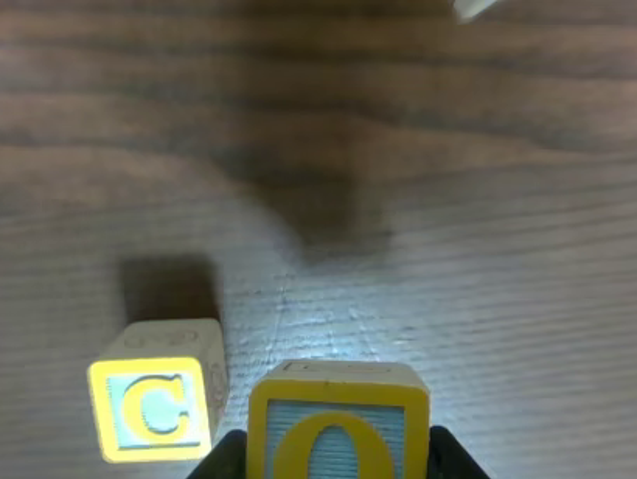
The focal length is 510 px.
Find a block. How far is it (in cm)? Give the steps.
Pixel: (339, 420)
Edges: (247, 457), (425, 464)
Span in pixels = √((425 − 247)² + (464 − 457)²) = 178 px
Real span ≈ 2.9 cm
Depth = focal length × real span / span in pixels = 510 × 2.9 / 178 = 8.3 cm
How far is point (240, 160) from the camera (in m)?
0.147
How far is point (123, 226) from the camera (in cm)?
15.1
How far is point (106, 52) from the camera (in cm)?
13.9
